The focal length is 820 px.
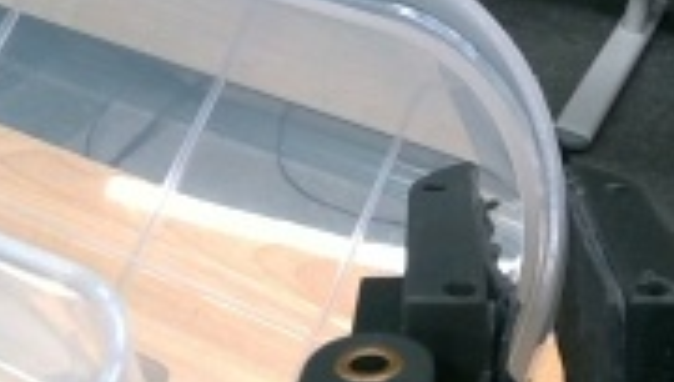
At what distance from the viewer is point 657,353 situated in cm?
7.6

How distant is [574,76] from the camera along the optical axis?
1.456m

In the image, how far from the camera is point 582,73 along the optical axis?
4.809 ft

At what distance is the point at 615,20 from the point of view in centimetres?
157.4

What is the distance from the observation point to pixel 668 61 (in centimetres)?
147.4

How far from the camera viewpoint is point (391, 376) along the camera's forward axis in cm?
7.1

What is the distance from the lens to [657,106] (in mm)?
1387
